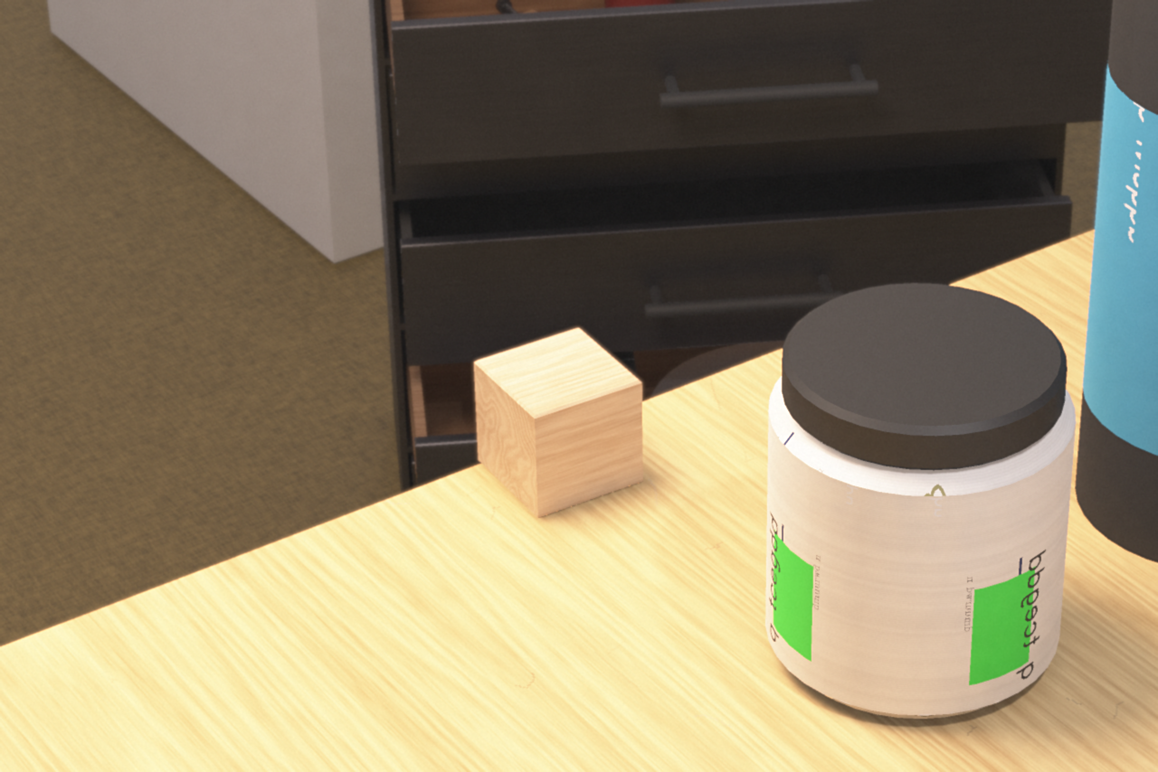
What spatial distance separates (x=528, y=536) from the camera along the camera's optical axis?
1021 millimetres

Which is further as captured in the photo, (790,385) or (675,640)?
(675,640)

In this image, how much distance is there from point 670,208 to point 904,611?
169.3cm

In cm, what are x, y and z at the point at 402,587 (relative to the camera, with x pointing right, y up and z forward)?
(-5.6, -6.4, 99.9)

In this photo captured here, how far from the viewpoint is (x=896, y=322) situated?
92.9cm

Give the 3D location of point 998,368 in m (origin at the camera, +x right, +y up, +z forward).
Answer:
(0.120, 0.005, 0.907)

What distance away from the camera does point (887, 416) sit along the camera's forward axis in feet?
2.909

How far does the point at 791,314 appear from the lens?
7.883ft

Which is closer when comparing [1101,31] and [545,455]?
[545,455]

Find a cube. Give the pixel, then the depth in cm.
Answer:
(559, 421), 101.4 cm

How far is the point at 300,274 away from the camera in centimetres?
298.2

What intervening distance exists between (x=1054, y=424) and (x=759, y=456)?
0.172 meters

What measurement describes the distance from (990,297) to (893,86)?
49.80 inches

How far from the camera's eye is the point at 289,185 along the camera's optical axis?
3020 millimetres

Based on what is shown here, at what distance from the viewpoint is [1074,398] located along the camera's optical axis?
42.70 inches

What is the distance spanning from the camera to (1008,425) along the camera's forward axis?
2.906 ft

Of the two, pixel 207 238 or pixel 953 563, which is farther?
pixel 207 238

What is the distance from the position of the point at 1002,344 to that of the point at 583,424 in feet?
0.528
